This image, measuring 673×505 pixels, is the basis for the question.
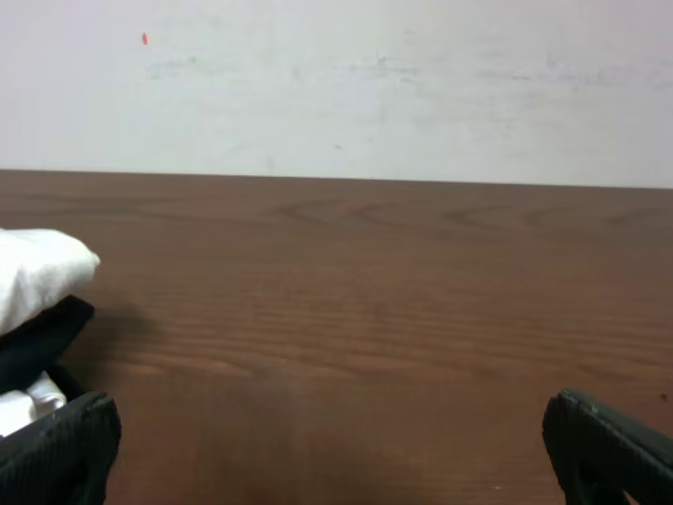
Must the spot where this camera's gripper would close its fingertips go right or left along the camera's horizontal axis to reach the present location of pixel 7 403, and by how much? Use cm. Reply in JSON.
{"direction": "left", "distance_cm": 14.5}

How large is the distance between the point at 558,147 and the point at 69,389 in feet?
1.910

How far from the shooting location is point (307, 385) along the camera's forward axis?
1.023 feet

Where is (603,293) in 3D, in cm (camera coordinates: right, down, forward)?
(24.4, 3.8, 41.4)

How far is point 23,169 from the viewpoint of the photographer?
59.2 cm

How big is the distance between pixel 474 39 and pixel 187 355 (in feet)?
1.474

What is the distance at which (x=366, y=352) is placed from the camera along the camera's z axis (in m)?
0.339

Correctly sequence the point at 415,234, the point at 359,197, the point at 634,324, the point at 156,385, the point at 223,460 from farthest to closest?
the point at 359,197
the point at 415,234
the point at 634,324
the point at 156,385
the point at 223,460

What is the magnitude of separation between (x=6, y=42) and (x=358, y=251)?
0.467m

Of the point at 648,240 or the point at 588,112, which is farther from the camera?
the point at 588,112

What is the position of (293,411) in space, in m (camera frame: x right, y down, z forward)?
(-0.028, 0.102, 0.292)

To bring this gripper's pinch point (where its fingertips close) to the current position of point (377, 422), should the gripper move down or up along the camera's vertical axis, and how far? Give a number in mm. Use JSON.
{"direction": "down", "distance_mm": 74}

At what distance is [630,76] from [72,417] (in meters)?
0.647

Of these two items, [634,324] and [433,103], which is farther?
[433,103]

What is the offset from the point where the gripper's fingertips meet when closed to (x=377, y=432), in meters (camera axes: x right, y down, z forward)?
(0.027, 0.078, 0.186)

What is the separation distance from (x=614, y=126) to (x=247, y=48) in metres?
0.458

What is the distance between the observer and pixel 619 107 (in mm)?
554

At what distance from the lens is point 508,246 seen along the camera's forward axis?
0.479m

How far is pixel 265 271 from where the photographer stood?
1.384ft

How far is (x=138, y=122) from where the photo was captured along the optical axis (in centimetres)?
55.9

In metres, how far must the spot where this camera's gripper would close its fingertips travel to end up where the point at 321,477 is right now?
0.185

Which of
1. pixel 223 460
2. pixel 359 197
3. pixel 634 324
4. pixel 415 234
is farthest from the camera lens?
pixel 359 197

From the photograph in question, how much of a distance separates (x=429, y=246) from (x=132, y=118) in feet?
1.280

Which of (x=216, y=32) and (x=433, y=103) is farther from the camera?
(x=433, y=103)

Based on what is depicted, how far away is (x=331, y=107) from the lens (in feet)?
1.803

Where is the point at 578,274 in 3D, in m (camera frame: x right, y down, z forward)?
(0.235, 0.021, 0.441)

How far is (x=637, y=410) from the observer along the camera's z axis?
0.998 feet
